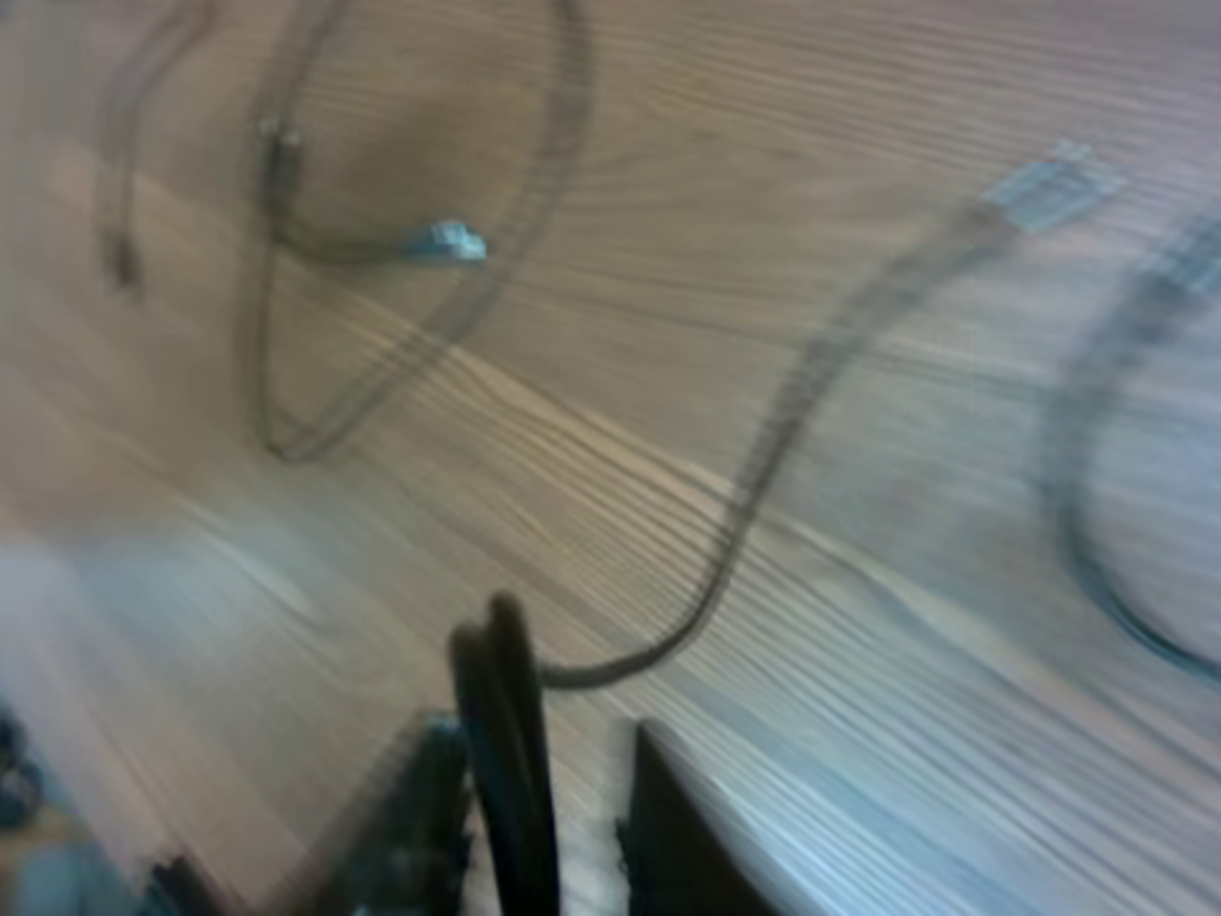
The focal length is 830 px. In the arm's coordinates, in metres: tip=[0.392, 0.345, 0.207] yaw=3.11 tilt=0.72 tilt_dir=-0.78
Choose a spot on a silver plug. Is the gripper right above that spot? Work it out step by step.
Silver plug: at (1062, 187)
Where the gripper would land: (911, 580)
Error right in the picture ≈ 0.046 m
Error up in the picture ≈ 0.125 m
Picture right, in the arm's axes = (cos(yaw), sin(yaw)) = (cos(3.11), sin(3.11)) = (-1.000, 0.032)
Picture up, in the arm's axes = (-sin(yaw), cos(yaw)) = (-0.032, -1.000)
Move = error right * picture right + error up * picture up = 0.046 * (-1.000, 0.032) + 0.125 * (-0.032, -1.000) = (-0.050, -0.124) m
New position = tip + move = (0.392, 0.345) + (-0.050, -0.124) = (0.342, 0.221) m
Length of the move = sqrt((-0.050)^2 + (-0.124)^2) = 0.134 m
Lined up (within 0.02 m)? 0.134 >= 0.02, so no
